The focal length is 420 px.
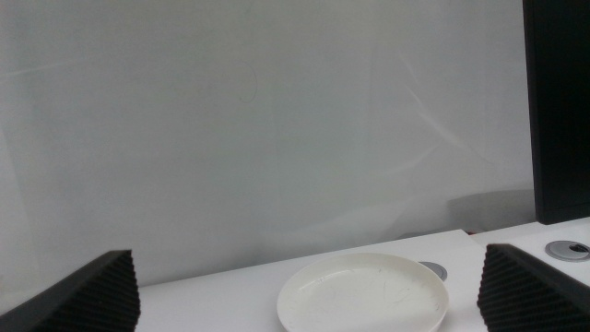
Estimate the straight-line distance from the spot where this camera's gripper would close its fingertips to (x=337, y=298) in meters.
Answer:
0.396

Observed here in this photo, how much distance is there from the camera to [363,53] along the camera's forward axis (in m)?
0.588

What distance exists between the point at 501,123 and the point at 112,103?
58.2cm

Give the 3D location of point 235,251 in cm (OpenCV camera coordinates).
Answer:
(-8.0, 12.5, 62.4)

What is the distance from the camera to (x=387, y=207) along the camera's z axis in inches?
26.03

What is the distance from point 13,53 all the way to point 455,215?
0.674 m

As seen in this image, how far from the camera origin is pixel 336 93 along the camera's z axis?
0.593 metres

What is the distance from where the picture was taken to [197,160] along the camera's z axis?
1.897 feet

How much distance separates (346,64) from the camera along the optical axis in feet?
1.922

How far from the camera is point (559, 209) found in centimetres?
43.7

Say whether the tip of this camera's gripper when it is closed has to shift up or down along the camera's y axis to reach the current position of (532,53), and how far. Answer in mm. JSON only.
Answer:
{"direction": "up", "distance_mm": 143}

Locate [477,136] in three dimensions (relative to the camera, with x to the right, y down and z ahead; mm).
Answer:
(301, -50, 667)

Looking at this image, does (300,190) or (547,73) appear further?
(300,190)

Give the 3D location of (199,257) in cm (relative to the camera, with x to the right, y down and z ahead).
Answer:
(-13.2, 13.2, 61.5)

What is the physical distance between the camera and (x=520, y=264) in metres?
0.100

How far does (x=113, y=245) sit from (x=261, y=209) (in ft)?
0.696

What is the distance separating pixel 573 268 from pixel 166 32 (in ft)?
1.903

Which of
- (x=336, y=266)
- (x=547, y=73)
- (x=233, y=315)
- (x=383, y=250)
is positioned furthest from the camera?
(x=383, y=250)

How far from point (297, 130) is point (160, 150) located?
0.190 metres

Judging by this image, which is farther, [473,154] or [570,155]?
[473,154]

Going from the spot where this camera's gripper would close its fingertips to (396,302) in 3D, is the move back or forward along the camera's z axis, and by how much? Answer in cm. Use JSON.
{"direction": "forward", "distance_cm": 35.0}

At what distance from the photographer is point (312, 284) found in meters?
0.528

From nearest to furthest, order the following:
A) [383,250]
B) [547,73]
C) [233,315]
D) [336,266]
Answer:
[547,73], [233,315], [336,266], [383,250]

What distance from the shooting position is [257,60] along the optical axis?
0.558 m

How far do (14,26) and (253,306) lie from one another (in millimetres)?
442

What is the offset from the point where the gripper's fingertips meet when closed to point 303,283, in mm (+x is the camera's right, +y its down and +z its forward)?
(12, 114, 408)
